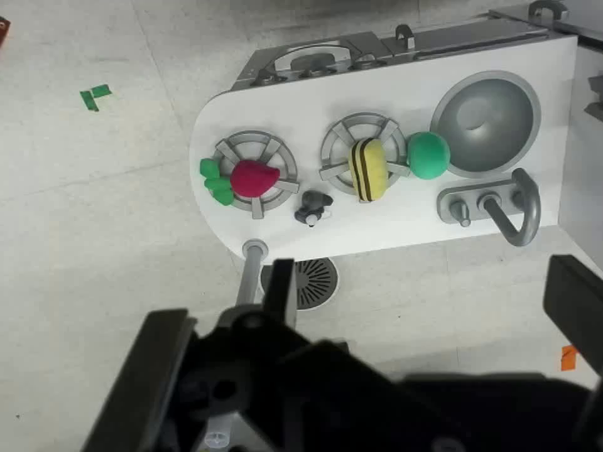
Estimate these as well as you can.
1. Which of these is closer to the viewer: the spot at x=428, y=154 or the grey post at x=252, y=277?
the spot at x=428, y=154
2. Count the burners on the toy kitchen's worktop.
There are two burners.
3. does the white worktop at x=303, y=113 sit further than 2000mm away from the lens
no
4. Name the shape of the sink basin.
Round, like a bowl
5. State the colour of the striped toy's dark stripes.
The stripes are black.
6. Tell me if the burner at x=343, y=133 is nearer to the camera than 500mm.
no
